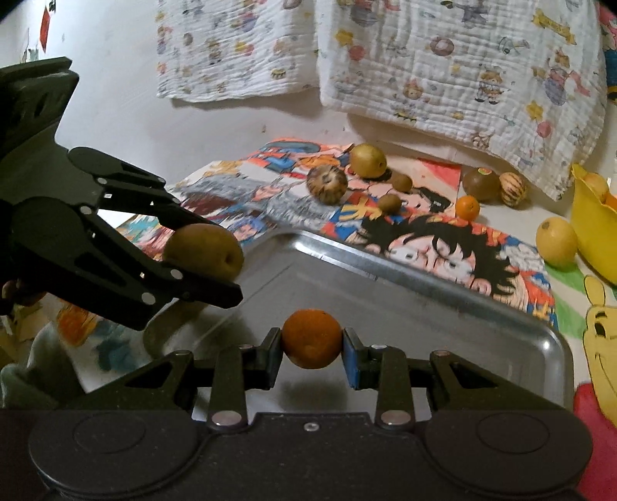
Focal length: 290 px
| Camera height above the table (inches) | 6.7 |
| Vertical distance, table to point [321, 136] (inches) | 1.1 |
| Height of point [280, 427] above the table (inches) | 4.4 |
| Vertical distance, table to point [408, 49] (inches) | 8.2 |
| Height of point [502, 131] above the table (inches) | 4.4 |
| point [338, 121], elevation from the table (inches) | 2.4 |
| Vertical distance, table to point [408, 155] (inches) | 0.9 |
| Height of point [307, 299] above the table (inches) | 0.0 |
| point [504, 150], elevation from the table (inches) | 3.2 |
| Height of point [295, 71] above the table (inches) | 6.3 |
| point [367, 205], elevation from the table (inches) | 0.0 |
